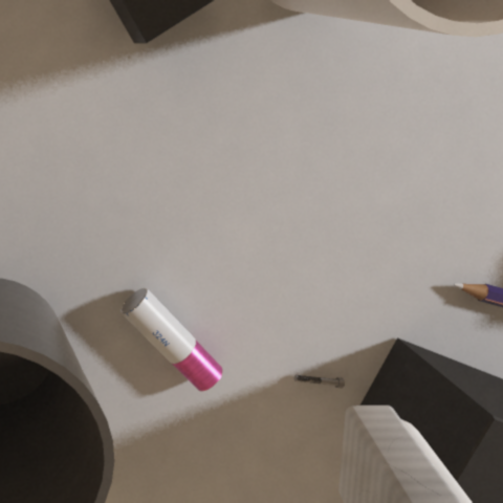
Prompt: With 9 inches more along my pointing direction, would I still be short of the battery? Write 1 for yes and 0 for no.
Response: 0

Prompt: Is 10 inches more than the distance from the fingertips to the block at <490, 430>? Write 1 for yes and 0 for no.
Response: 1

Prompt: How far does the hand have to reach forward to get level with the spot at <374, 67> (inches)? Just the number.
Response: 6.9

